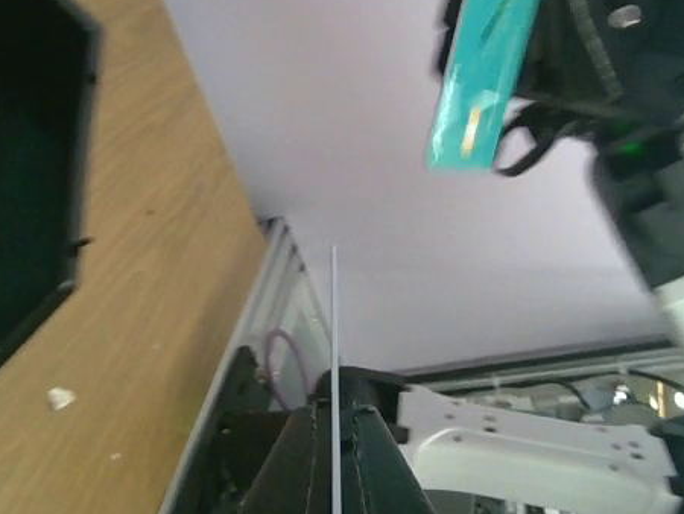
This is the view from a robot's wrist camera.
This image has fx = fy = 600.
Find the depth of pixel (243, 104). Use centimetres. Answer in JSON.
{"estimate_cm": 62.9}

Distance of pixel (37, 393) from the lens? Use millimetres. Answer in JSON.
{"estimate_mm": 321}

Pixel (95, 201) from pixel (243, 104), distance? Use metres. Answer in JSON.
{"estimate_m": 0.274}

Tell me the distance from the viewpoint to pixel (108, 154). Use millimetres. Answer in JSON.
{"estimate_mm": 415}

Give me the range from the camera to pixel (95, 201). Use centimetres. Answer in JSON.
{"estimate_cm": 39.4}

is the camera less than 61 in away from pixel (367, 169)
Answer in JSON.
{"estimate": true}

